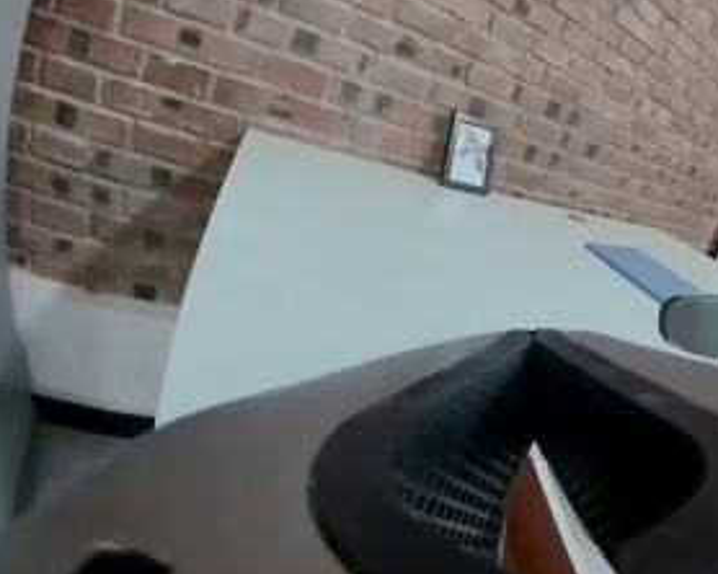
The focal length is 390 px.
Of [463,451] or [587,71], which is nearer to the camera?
[463,451]

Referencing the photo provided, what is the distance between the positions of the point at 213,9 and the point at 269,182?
1.050 ft

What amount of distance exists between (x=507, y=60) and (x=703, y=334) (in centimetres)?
73.1

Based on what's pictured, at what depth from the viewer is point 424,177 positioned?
2.523 ft

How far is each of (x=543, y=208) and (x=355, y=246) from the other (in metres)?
0.590

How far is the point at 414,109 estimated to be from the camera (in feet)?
2.284

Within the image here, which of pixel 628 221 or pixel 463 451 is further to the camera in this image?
pixel 628 221

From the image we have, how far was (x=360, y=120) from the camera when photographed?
27.34 inches

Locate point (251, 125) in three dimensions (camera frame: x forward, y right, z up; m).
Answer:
(0.672, -0.197, 0.262)

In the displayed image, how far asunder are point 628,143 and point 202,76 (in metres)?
1.019

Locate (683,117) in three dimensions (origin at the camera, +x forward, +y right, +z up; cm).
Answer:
(81.5, 94.8, 46.2)

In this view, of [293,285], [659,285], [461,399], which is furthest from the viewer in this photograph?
[659,285]

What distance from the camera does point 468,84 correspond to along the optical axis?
679 mm

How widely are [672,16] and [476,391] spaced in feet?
3.808

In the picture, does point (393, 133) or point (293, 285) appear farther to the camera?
point (393, 133)

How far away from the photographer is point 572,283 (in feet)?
1.629

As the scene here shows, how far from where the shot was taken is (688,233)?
1.126 metres

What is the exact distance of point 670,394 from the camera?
6.6 centimetres

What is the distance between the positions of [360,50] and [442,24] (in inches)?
6.46

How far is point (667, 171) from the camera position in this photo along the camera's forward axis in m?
0.925

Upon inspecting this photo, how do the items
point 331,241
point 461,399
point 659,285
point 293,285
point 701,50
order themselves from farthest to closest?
point 701,50, point 659,285, point 331,241, point 293,285, point 461,399

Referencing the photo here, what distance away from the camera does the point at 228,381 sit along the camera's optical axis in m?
0.253

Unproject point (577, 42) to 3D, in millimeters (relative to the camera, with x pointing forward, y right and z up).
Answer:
(646, 452, 526)
